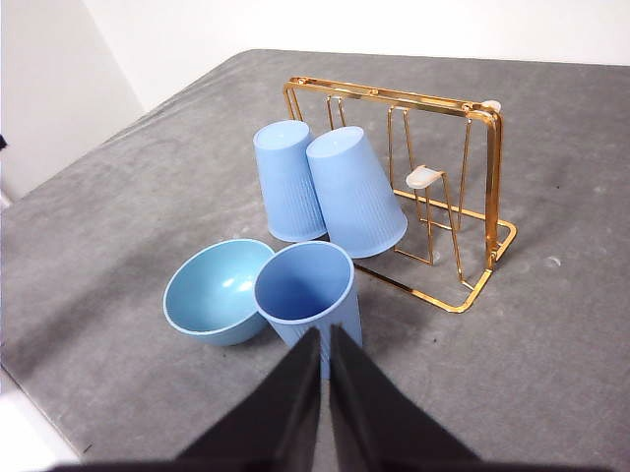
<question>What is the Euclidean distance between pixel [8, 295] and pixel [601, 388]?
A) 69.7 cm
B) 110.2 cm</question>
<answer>A) 69.7 cm</answer>
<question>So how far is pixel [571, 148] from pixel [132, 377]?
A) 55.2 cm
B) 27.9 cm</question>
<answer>A) 55.2 cm</answer>
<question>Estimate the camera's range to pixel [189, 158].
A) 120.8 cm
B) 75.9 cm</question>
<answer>B) 75.9 cm</answer>
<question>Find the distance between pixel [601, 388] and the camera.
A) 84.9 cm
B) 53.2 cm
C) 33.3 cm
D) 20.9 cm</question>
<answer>C) 33.3 cm</answer>
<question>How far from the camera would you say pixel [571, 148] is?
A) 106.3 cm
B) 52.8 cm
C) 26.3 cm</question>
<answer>B) 52.8 cm</answer>
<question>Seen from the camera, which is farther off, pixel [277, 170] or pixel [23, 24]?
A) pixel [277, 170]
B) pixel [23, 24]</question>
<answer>B) pixel [23, 24]</answer>
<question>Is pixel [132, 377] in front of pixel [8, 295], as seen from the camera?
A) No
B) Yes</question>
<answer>B) Yes</answer>
